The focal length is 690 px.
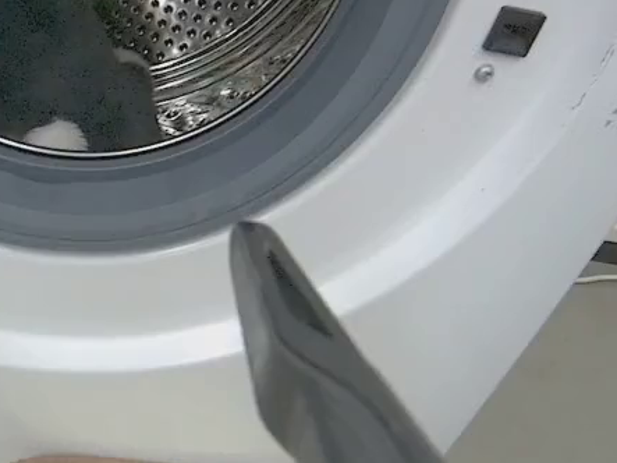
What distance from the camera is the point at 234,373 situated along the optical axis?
429mm

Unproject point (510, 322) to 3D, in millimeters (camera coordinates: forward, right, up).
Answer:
(446, 112, -53)

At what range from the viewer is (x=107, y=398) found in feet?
1.386

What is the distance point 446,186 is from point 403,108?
55mm

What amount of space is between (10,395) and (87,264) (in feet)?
0.349

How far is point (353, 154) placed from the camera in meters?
0.378

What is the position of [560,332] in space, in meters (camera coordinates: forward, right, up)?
(1.041, 0.323, -0.135)

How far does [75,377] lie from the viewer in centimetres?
40.5

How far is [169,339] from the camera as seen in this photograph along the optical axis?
1.374 ft

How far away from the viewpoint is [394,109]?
14.48 inches

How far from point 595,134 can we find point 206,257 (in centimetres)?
20.3

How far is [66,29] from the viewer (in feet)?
1.627

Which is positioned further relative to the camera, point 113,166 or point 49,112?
point 49,112

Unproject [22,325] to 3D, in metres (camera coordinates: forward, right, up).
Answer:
(0.395, -0.174, -0.060)

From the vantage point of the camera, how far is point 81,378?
1.335ft

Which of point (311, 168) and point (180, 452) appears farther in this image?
point (180, 452)

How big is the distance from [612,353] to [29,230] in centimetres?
88.8

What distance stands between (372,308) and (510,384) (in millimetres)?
553

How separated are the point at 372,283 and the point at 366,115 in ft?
0.332

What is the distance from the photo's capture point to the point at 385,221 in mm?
404

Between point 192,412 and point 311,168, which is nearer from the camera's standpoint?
point 311,168
